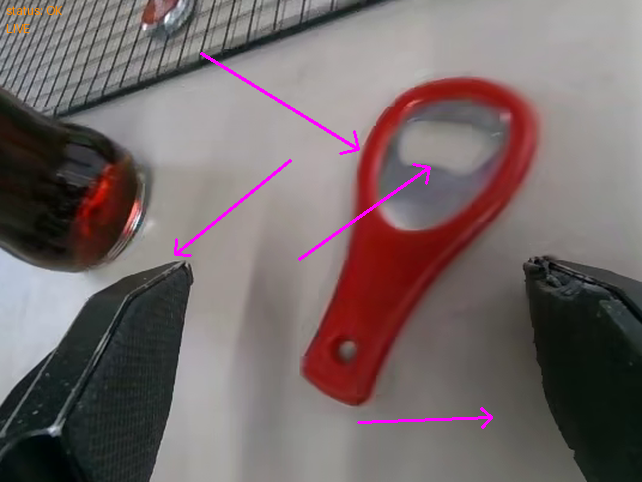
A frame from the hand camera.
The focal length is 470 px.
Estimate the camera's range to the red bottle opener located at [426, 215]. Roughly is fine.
5 inches.
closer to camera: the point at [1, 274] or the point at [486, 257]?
The point at [486, 257].
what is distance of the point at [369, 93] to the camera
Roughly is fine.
6 inches.
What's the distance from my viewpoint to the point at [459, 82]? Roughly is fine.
5 inches.
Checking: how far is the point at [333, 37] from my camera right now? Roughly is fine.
6 inches.
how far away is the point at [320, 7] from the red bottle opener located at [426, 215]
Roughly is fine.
4 inches.
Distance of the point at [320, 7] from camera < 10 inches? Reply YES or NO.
YES.
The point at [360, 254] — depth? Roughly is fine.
5 inches.
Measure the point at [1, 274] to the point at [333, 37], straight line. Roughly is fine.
7 inches.
